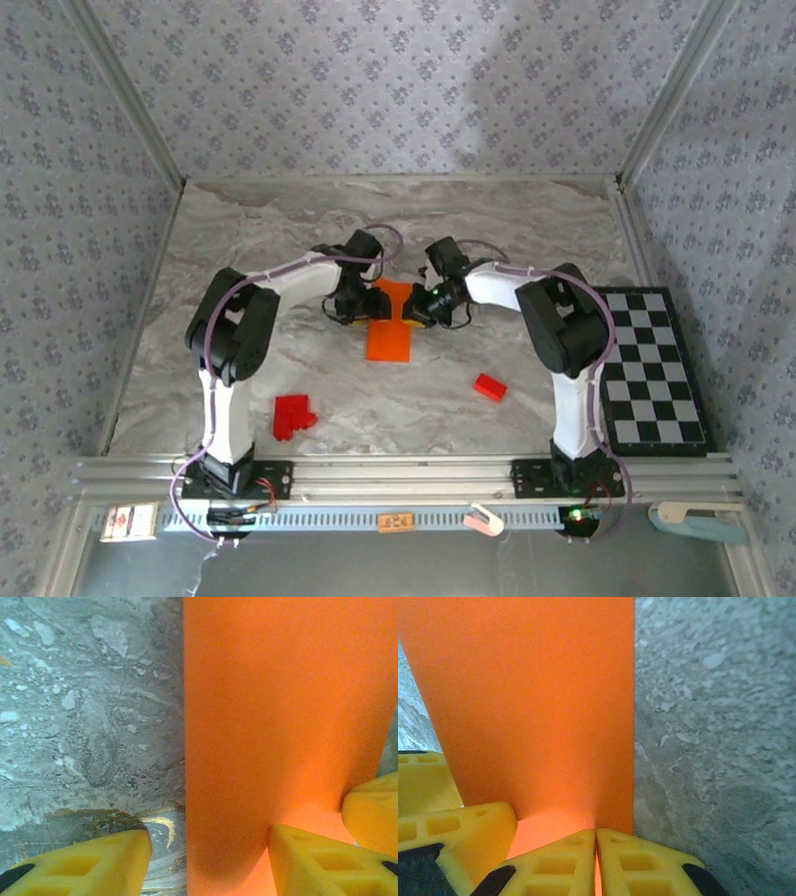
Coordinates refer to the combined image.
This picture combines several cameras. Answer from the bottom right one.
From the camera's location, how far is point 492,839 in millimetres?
94

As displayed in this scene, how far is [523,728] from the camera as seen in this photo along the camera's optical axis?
0.086 meters

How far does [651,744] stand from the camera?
2.47 inches

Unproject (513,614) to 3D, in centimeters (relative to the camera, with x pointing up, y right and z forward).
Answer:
(3.7, -2.4, 6.8)

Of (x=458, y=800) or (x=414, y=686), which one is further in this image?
(x=414, y=686)

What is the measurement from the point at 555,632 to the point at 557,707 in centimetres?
2.1

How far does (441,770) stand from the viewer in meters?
0.133

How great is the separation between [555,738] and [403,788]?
0.099m

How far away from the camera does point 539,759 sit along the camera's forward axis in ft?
0.292

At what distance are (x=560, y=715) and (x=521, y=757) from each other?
0.092 feet

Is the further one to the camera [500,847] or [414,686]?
[414,686]

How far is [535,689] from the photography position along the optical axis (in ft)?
0.249

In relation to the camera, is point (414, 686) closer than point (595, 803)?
No

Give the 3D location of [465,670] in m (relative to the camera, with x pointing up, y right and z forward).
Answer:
(0.027, -0.047, 0.086)

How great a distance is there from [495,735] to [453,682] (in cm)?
2.6

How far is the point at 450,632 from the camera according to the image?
0.082 metres

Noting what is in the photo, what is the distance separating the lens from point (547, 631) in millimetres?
66
